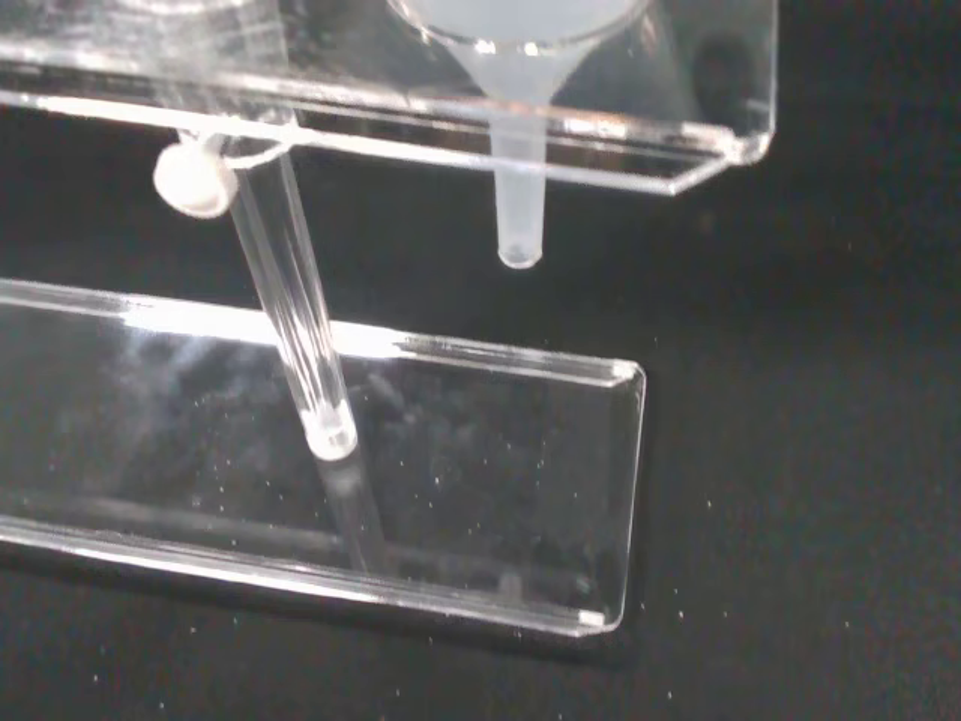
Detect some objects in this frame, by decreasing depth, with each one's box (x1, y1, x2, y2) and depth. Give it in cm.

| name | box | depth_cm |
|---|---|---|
| clear acrylic rack | [0, 0, 776, 637] | 30.5 |
| white round stopper | [153, 143, 239, 219] | 17.1 |
| white plastic funnel | [392, 0, 640, 269] | 13.9 |

